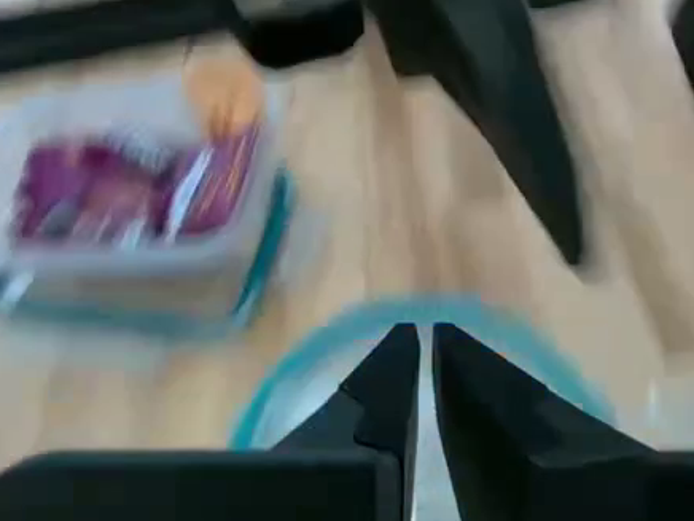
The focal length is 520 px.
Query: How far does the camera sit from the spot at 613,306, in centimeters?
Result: It's 26.2 centimeters away.
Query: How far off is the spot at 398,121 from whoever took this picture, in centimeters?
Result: 36.7 centimeters, roughly.
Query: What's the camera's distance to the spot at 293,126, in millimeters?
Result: Close to 384 millimeters.
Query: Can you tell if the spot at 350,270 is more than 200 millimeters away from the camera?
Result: yes
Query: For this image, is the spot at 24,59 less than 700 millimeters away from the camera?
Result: yes
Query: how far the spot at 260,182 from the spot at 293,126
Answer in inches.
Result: Somewhere around 4.3 inches.
